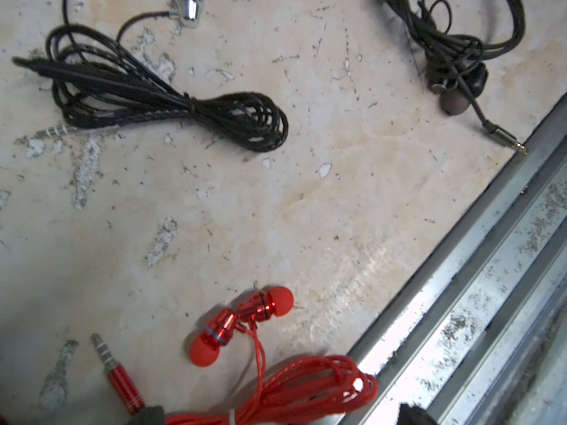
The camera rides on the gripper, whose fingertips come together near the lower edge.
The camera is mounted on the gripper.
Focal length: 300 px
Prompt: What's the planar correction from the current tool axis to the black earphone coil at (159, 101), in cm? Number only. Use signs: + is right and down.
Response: [-5.0, -8.4]

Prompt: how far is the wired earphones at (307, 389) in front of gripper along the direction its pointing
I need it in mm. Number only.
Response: 25

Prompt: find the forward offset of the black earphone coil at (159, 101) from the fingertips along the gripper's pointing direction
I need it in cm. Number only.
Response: 6.9

